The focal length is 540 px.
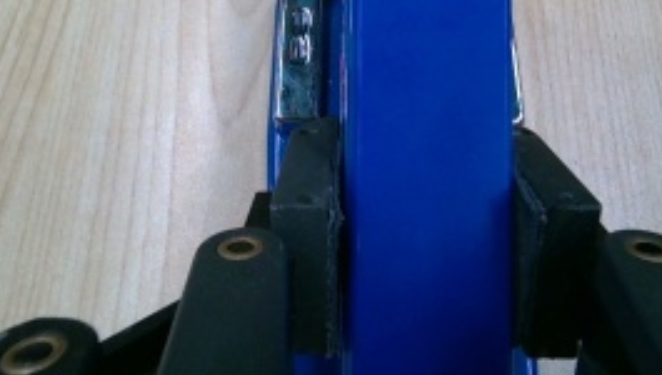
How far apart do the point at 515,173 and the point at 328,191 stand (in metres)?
0.028

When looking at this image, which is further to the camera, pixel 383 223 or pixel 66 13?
pixel 66 13

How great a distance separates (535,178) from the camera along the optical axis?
76mm

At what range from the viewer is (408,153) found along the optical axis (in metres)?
0.077

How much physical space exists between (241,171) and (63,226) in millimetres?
41

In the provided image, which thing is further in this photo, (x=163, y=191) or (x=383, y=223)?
(x=163, y=191)

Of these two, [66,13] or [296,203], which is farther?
[66,13]

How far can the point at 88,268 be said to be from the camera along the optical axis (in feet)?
0.398

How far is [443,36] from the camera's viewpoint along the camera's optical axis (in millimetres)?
77

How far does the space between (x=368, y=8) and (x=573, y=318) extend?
0.053 meters

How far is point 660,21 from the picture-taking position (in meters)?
0.138

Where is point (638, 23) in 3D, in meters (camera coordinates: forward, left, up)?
(0.138, -0.082, 0.043)

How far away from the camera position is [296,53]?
0.105m

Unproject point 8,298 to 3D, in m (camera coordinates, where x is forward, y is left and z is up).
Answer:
(0.120, 0.069, -0.024)

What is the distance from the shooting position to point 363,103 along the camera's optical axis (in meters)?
0.078

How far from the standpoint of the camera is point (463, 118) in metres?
0.077

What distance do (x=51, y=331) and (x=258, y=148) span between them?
7.2cm
